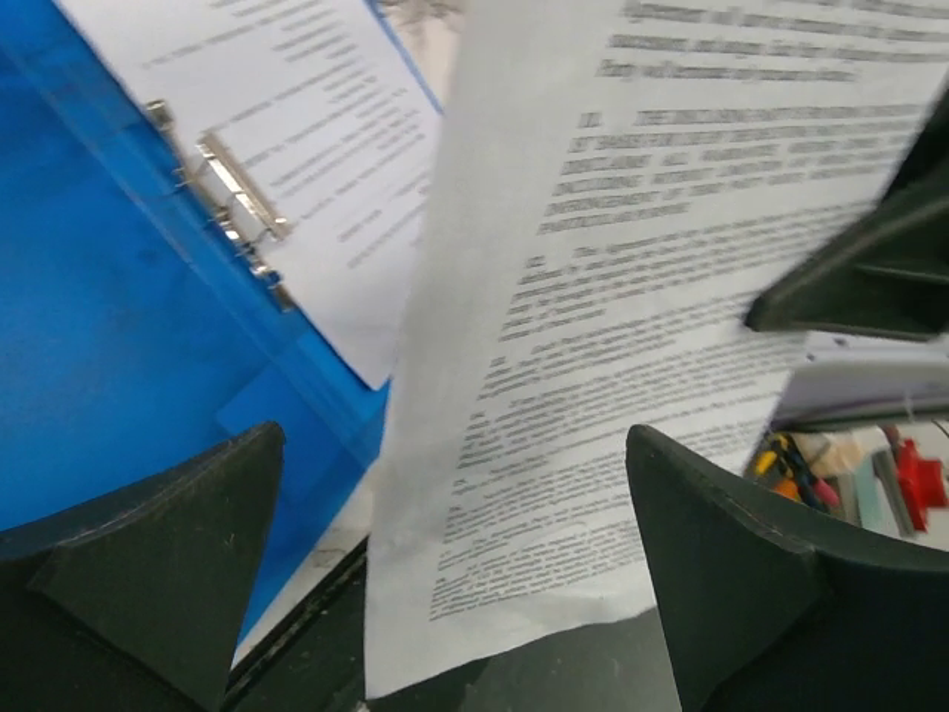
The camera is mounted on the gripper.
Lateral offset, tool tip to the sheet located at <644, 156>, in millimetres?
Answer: Just about 44 mm to the right.
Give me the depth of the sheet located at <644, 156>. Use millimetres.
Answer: Roughly 132 mm.
